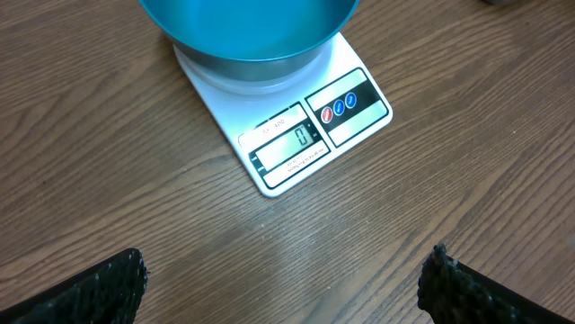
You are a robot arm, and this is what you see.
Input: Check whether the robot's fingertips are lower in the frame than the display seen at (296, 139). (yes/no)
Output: Yes
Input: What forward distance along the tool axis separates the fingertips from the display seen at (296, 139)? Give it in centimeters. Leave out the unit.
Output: 18
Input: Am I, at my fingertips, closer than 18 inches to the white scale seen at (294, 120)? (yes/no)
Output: Yes
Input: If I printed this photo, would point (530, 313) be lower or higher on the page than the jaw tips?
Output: Lower
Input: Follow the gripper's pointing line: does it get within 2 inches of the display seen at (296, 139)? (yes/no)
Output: Yes
